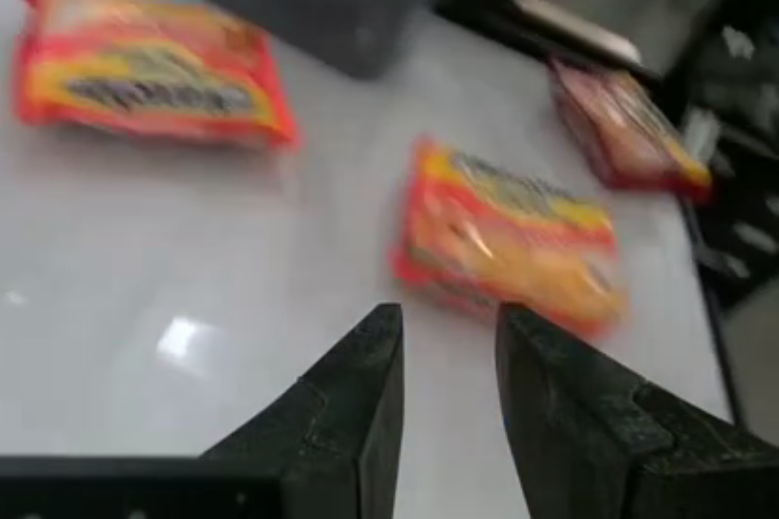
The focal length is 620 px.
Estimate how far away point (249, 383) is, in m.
0.26
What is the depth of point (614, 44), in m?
0.63
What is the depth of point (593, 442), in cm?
6.5
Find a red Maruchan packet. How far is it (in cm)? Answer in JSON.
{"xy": [139, 65], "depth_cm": 31.4}
